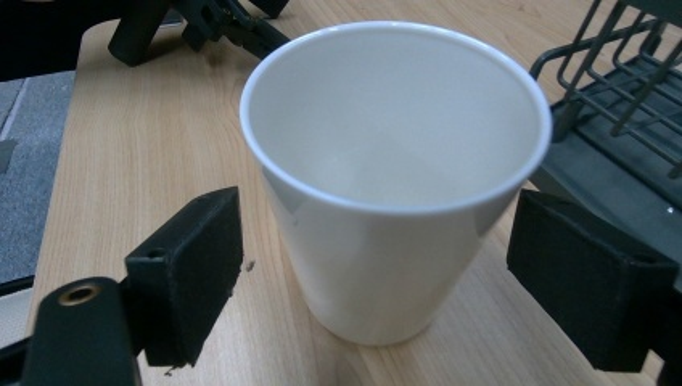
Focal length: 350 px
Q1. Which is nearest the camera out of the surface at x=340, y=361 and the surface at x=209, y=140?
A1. surface at x=340, y=361

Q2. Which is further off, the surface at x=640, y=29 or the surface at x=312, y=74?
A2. surface at x=640, y=29

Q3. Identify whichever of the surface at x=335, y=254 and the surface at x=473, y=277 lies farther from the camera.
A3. surface at x=473, y=277

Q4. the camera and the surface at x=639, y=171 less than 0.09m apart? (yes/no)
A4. No.

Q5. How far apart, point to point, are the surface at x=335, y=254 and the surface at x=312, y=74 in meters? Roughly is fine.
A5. 0.06

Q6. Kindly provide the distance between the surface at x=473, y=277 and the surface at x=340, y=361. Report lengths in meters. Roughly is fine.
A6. 0.07

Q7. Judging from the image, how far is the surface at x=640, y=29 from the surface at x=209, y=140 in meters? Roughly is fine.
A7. 0.25

